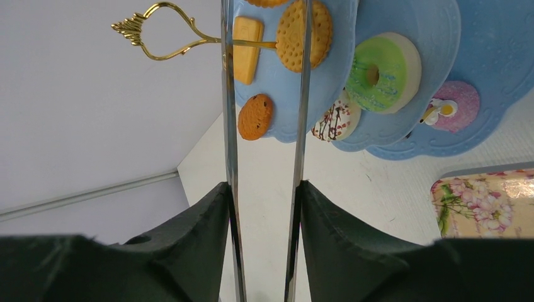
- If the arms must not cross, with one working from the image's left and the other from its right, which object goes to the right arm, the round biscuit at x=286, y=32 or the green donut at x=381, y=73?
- the green donut
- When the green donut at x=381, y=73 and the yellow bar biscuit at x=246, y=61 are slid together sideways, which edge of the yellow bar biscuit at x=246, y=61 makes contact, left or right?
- right
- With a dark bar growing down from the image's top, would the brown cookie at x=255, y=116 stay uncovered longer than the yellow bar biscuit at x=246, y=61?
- yes
